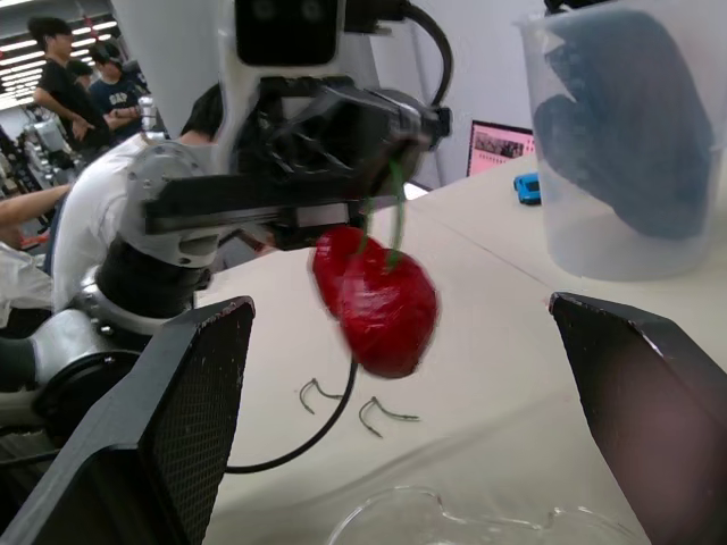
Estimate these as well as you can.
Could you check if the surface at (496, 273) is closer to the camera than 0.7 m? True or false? true
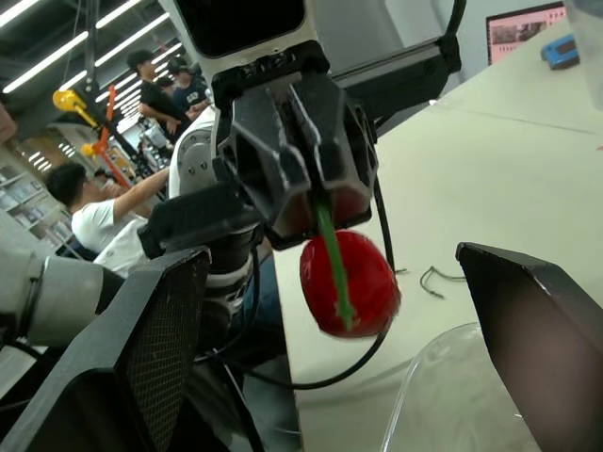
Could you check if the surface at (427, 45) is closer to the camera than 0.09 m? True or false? false
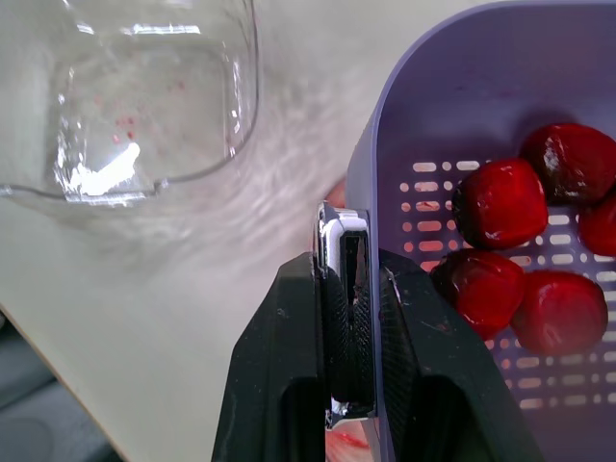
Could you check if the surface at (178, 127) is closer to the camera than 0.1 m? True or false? false
